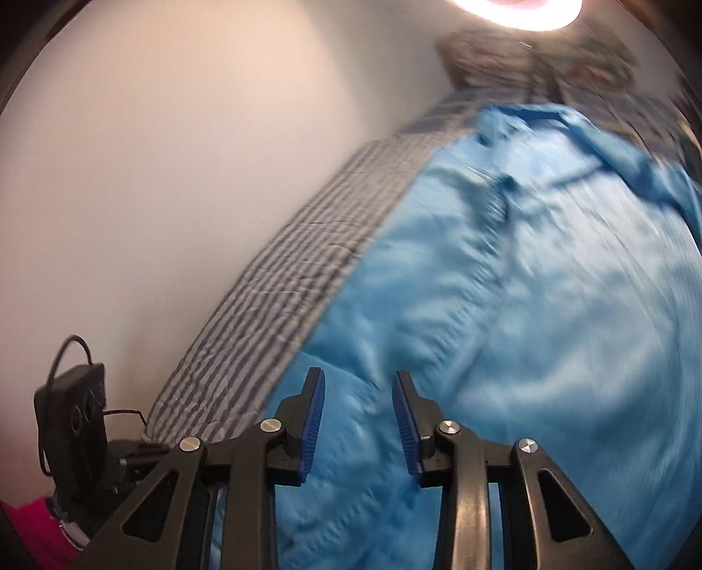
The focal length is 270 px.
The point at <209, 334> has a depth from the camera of 0.324 m.
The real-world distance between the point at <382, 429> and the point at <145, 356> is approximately 0.403 m.
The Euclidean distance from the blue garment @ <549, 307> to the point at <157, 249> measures 0.464 m.
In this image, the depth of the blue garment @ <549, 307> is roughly 0.140 m.
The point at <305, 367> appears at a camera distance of 0.194 m.
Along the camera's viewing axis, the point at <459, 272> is 0.189 m out.
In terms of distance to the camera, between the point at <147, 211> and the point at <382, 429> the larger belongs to the point at <147, 211>.
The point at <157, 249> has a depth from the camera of 0.321 m.
